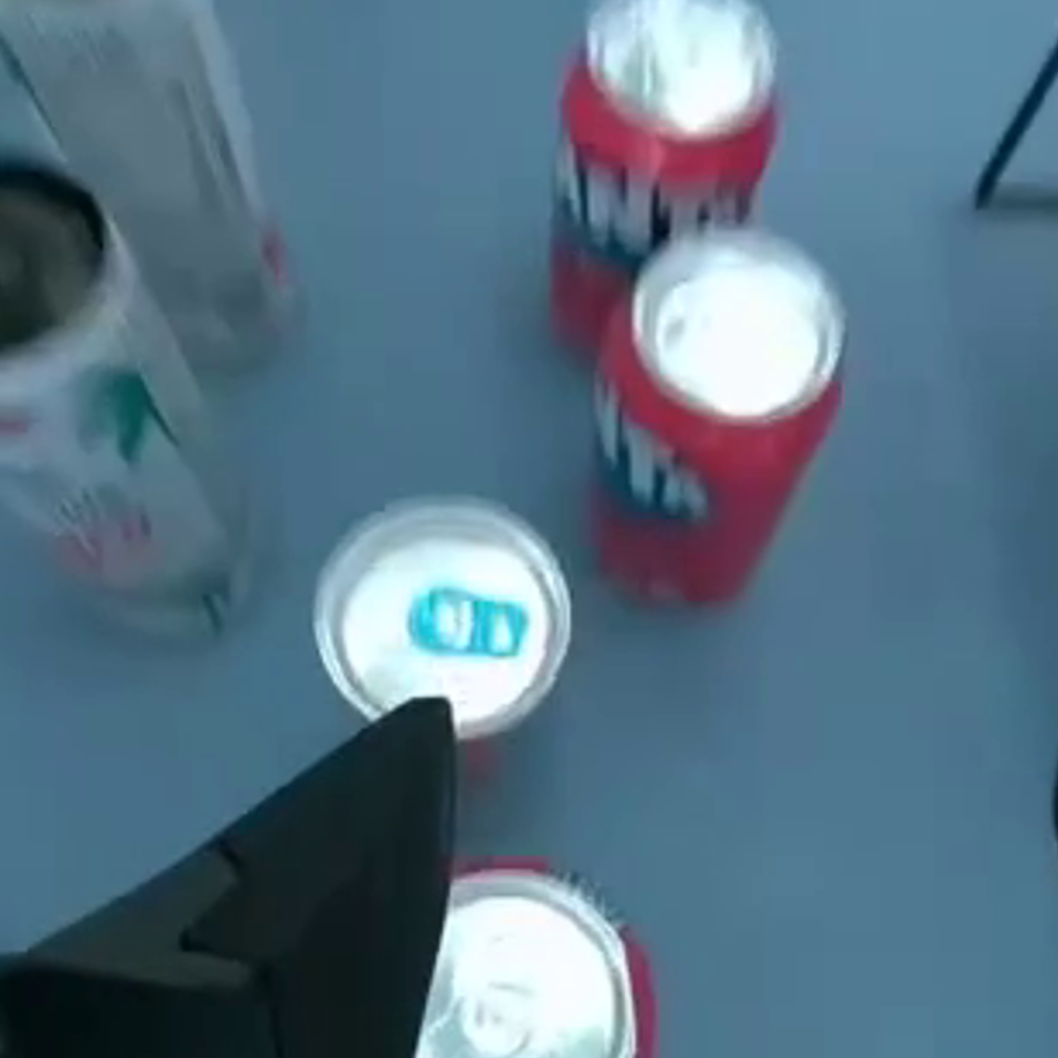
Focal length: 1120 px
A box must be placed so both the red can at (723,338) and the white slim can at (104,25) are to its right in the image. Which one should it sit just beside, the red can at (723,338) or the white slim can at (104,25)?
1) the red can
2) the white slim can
2) the white slim can
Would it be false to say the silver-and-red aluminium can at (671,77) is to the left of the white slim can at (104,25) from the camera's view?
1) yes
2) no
1) yes
